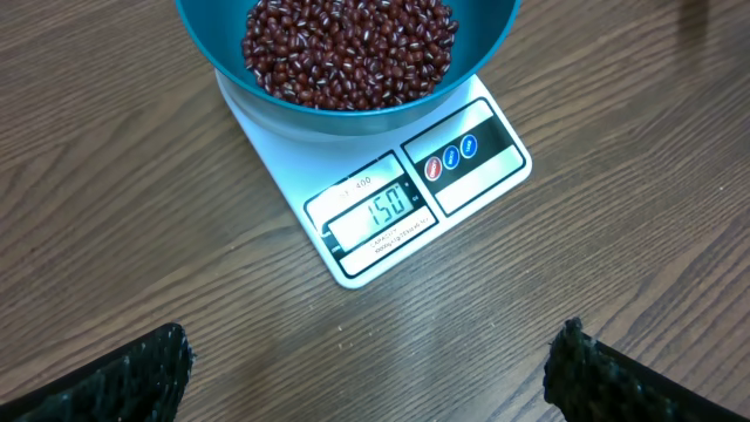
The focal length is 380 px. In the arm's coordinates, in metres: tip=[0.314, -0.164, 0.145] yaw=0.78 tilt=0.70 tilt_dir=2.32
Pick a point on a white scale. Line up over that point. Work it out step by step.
White scale: pixel (381, 189)
Going straight down, the gripper lands at: (367, 322)
Offset right in the image ~ 0.007 m
Offset up in the image ~ 0.082 m
Image right, in the arm's axes = (cos(yaw), sin(yaw)) = (cos(0.78), sin(0.78)) = (0.711, 0.703)
Image up, in the arm's axes = (-sin(yaw), cos(yaw)) = (-0.703, 0.711)
Move = offset right * image right + offset up * image up = 0.007 * (0.711, 0.703) + 0.082 * (-0.703, 0.711) = (-0.053, 0.063) m
Target = tip + move = (0.314, -0.164) + (-0.053, 0.063) = (0.261, -0.101) m
Distance to move = sqrt((-0.053)**2 + 0.063**2) = 0.082 m
Lined up before the move (within 0.02 m)? 0.082 >= 0.02, so no
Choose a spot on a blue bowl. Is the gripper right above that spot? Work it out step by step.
Blue bowl: pixel (215, 18)
Going straight down, the gripper lands at: (367, 322)
Offset right in the image ~ -0.085 m
Offset up in the image ~ 0.156 m
Image right, in the arm's axes = (cos(yaw), sin(yaw)) = (cos(0.78), sin(0.78)) = (0.711, 0.703)
Image up, in the arm's axes = (-sin(yaw), cos(yaw)) = (-0.703, 0.711)
Move = offset right * image right + offset up * image up = -0.085 * (0.711, 0.703) + 0.156 * (-0.703, 0.711) = (-0.170, 0.051) m
Target = tip + move = (0.314, -0.164) + (-0.170, 0.051) = (0.144, -0.113) m
Distance to move = sqrt((-0.170)**2 + 0.051**2) = 0.177 m
Lined up (within 0.02 m)? 0.177 >= 0.02, so no
